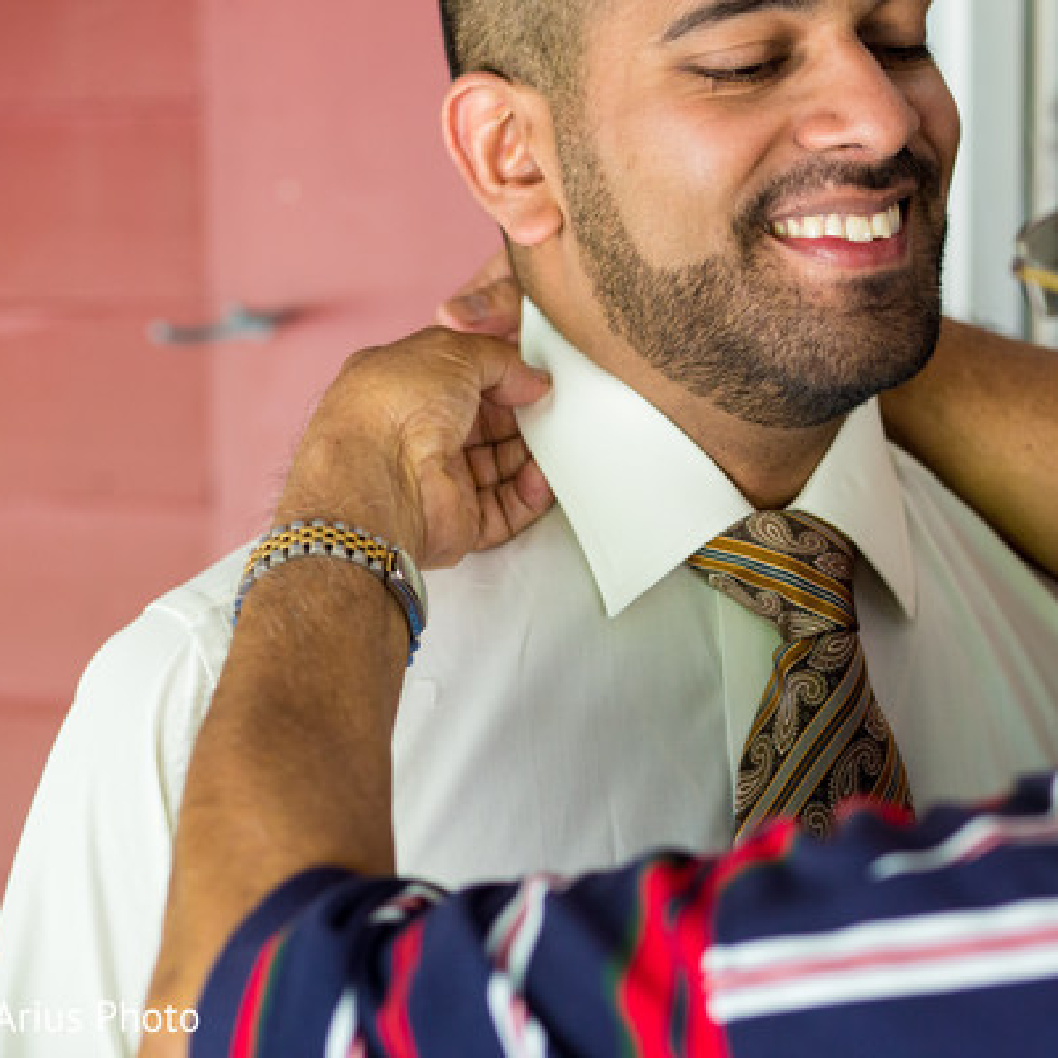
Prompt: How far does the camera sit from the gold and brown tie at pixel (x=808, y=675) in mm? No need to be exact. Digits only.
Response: 867

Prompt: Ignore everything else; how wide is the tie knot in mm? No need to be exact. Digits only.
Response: 50

